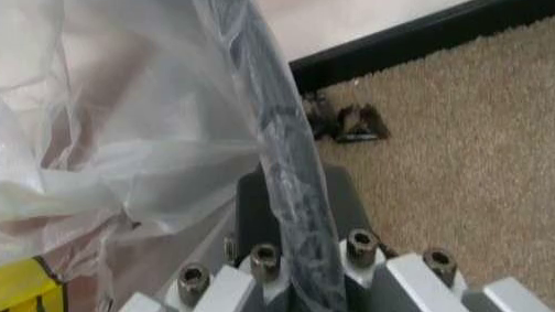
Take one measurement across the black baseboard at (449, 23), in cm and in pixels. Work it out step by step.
Real span ≈ 4.3 cm
Edge pixels: (445, 10), (457, 44)
Span in pixels = √((457 − 445)² + (44 − 10)²) = 36 px
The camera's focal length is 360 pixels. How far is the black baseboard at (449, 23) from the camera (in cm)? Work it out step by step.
Depth = focal length × real span ÷ span in pixels = 360 × 4.3 ÷ 36 = 43.0 cm
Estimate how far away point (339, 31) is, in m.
0.438
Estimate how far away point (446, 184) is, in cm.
39.9
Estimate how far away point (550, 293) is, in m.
0.332
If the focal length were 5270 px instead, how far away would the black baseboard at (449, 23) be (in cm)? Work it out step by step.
Depth = focal length × real span ÷ span in pixels = 5270 × 4.3 ÷ 36 = 629.5 cm
